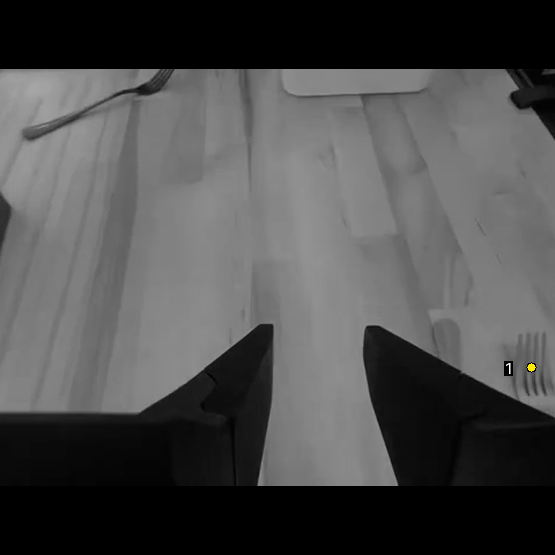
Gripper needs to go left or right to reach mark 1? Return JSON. {"answer": "right"}
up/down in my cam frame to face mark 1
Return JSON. {"answer": "down"}
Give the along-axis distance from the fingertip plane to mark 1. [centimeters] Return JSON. {"answer_cm": 14.2}
